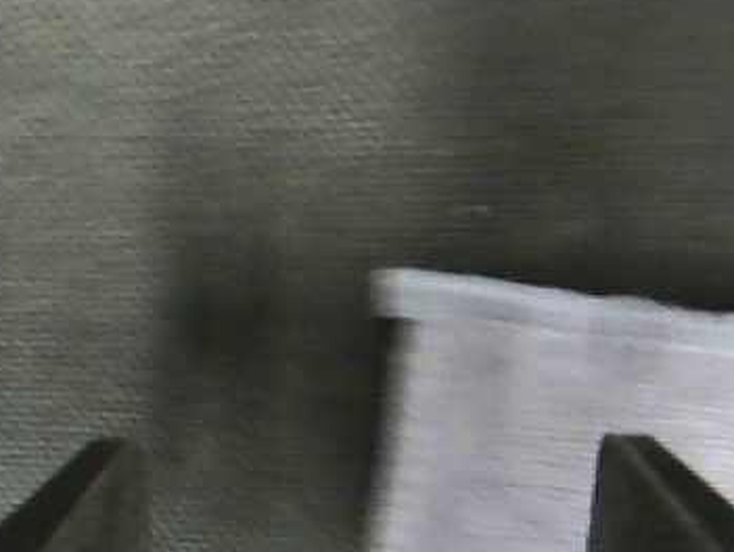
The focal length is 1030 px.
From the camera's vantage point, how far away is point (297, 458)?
15.3cm

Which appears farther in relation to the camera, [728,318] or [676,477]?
[728,318]

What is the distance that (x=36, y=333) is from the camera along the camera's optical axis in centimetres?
15.2

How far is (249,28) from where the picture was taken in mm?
144

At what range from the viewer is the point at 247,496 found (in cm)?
15.4

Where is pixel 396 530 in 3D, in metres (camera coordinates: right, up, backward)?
(0.004, -0.037, -0.154)

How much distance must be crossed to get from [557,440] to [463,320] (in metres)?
0.022

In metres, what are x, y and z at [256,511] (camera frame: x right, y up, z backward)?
(-0.016, -0.035, -0.154)

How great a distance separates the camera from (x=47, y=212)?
150mm

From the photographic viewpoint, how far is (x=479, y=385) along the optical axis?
0.491 feet

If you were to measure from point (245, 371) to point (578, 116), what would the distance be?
0.060 m

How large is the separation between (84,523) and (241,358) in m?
0.056

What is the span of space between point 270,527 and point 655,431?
58 millimetres

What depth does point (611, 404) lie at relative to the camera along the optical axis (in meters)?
0.148

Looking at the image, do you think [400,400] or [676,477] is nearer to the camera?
[676,477]

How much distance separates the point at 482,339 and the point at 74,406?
6.1cm

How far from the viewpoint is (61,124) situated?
0.485ft

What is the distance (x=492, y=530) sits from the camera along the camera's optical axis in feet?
0.501

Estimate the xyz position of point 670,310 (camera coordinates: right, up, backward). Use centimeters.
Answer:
(4.3, -0.5, -14.5)
